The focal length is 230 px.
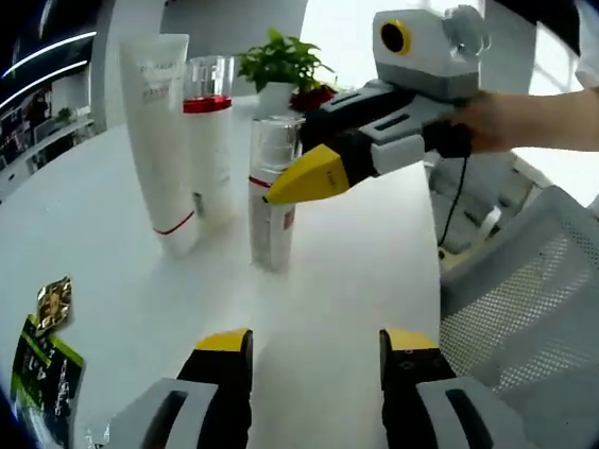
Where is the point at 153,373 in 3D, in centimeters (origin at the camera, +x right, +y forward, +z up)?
(-9.9, 10.0, -9.6)

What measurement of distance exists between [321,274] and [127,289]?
0.17 m

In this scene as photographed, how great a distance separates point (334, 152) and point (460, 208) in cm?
138.2

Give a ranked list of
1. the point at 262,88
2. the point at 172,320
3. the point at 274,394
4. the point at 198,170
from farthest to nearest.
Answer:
the point at 262,88
the point at 198,170
the point at 172,320
the point at 274,394

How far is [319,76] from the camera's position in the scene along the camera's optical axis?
82.3cm

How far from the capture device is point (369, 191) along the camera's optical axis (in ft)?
1.09

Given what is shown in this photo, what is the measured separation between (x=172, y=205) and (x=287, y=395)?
158mm

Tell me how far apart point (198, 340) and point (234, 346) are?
0.07m

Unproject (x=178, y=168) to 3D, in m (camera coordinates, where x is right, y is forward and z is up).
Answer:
(-0.093, 0.152, 0.044)

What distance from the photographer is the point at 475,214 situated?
3.333 feet

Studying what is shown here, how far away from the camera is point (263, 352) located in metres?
0.13

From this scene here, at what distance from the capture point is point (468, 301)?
0.16 m

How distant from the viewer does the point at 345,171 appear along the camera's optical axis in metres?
0.12

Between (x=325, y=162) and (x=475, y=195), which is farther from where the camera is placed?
(x=475, y=195)

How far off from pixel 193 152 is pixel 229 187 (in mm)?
58

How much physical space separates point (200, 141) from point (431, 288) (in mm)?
248

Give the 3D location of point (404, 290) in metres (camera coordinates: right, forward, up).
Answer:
(0.095, 0.183, -0.059)

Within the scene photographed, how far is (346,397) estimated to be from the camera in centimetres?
10.8

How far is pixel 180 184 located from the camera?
15.9 cm

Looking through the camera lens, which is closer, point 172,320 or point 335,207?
point 172,320

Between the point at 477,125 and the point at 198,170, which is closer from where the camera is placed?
the point at 477,125

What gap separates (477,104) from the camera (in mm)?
107

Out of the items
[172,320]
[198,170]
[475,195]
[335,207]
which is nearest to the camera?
[172,320]
